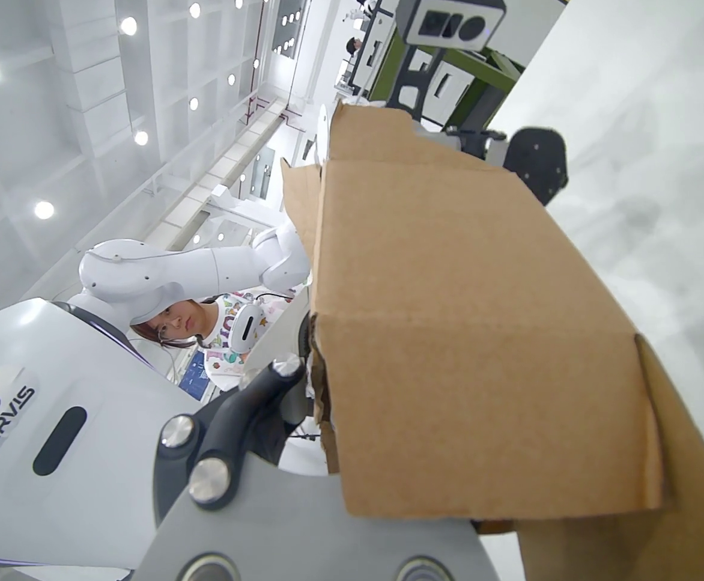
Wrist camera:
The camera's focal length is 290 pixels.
Q: Tell me the distance between the camera and the carton at pixel column 465, row 339. [centimeters] Leave out the unit.
A: 7
Q: Camera-wise, pixel column 92, row 463 or pixel column 148, row 23, which is closer?
A: pixel column 92, row 463
Q: Where along the depth axis is pixel column 65, row 228, counting from the camera? [centimeters] Leave out the unit.
A: 350
Q: Is pixel column 103, row 271 less than 20 cm out from the lens?
A: No
